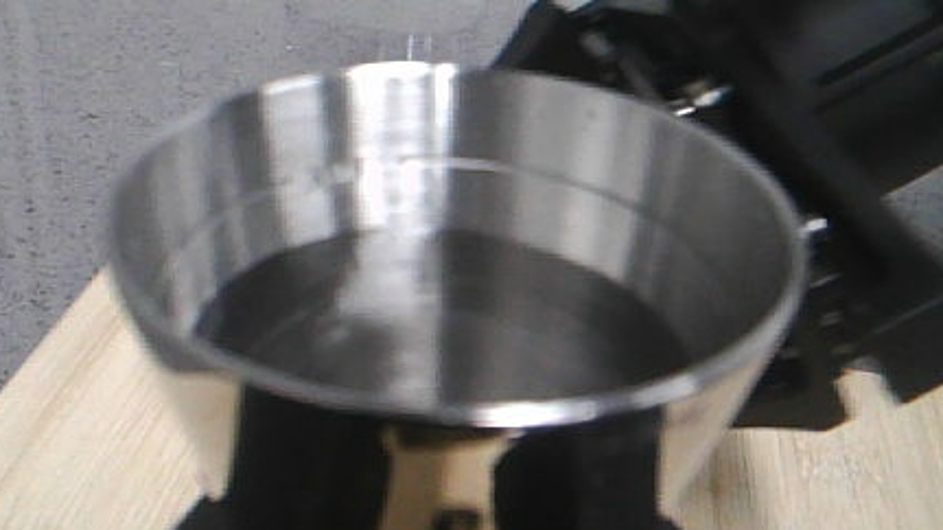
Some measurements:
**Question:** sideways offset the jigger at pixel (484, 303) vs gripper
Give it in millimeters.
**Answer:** right: 6

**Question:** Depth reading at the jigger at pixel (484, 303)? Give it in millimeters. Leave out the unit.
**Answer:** 97

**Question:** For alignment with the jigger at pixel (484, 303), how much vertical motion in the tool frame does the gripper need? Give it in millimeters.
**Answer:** up: 28

